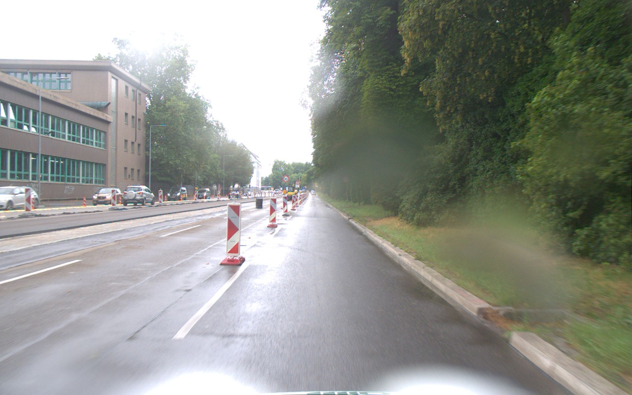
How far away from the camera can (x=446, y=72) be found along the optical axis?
18.0 meters

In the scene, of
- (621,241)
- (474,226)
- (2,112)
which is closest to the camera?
(621,241)

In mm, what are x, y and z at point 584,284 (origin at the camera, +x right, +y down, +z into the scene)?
(3710, 1216, 7498)

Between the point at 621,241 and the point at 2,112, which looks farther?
the point at 2,112

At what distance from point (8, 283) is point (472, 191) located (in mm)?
15631

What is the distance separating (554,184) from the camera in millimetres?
10952

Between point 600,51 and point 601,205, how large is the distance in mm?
3407

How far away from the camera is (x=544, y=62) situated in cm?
1605

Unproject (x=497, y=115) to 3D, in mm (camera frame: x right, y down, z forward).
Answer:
(5916, -2513, 17830)

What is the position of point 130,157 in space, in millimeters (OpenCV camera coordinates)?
(-27352, -5039, 76132)

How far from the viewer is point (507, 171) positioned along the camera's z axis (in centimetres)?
1734

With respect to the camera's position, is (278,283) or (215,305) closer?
(215,305)

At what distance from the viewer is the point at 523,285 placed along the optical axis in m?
7.21

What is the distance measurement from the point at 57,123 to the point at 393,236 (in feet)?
166

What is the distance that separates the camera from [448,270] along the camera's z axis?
923 cm

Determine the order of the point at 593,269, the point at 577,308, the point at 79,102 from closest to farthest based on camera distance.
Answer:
the point at 577,308 < the point at 593,269 < the point at 79,102

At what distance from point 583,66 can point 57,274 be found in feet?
35.0

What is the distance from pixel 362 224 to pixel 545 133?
13132mm

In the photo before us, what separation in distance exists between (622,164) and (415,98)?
56.4 feet

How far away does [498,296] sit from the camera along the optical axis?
22.6 ft

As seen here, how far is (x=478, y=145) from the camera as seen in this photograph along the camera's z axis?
62.8ft

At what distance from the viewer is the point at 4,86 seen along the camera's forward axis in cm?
4496

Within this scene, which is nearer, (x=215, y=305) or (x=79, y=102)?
(x=215, y=305)
